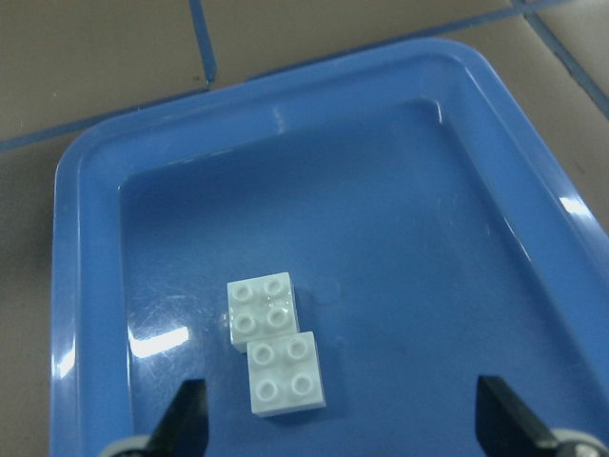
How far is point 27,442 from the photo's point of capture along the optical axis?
219mm

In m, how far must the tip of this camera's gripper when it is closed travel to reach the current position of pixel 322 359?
0.063

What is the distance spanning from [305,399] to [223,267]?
3.59 inches

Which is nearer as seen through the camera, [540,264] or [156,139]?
[540,264]

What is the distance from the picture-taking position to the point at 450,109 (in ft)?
0.932

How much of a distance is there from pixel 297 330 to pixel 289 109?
0.144m

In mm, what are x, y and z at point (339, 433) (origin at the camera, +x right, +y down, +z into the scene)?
(15, 95, 206)

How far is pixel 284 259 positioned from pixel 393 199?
0.242ft

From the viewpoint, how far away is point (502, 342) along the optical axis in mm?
216

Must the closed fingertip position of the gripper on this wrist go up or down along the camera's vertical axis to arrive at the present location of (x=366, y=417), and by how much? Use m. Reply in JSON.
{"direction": "down", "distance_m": 0.031}

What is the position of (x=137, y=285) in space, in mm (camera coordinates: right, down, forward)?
(-96, 32, 253)

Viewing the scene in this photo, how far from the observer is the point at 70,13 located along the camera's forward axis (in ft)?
1.275

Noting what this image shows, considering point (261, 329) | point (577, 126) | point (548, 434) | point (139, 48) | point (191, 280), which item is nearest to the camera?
point (548, 434)

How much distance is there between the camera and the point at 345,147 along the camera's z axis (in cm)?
28.4

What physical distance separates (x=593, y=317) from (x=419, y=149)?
0.132 metres

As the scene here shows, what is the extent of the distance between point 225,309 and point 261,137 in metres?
0.118

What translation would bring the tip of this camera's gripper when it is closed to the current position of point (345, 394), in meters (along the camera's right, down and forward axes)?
(0.007, 0.022, 0.053)

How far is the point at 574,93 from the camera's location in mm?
286

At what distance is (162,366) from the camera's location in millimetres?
229

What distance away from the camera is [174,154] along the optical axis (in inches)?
11.33

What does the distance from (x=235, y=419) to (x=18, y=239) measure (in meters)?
0.182

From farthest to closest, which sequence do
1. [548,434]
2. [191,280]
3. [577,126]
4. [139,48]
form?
[139,48]
[577,126]
[191,280]
[548,434]

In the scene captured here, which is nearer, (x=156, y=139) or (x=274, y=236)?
(x=274, y=236)

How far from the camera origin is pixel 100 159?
273mm

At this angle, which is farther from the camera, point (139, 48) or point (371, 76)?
point (139, 48)

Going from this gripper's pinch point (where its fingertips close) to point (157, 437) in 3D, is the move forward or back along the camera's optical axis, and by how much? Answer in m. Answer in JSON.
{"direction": "back", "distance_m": 0.049}

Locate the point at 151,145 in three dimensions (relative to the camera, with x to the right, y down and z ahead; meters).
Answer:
(-0.098, -0.053, 0.281)
